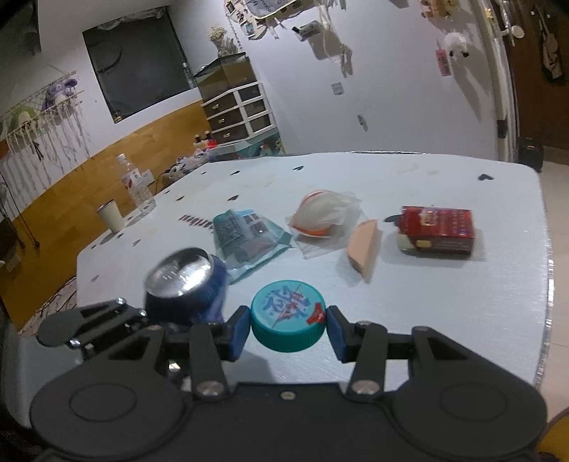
Q: Tapping the red box at pixel (439, 229) on its right edge sends it which way, away from the centre or toward the centre of the image?
A: toward the centre
Q: If this photo were flipped horizontally, which side would the red box at pixel (439, 229) be on, right or left?
A: left
Q: Cutting the print down the middle and keeping only the right piece, would you still have most of the white cup?
A: no
Q: If the tan wedge were moved slightly rightward in the frame, would it get farther from the teal wrapper in the image?
A: yes
Q: Treated as a south-up map, would the white cup lie to the north of the teal bottle cap at pixel (288, 320)?
A: no
Q: In image pixels, stepping by dx = x of the tan wedge minus x of the teal wrapper moves you which way, left or right?
A: right
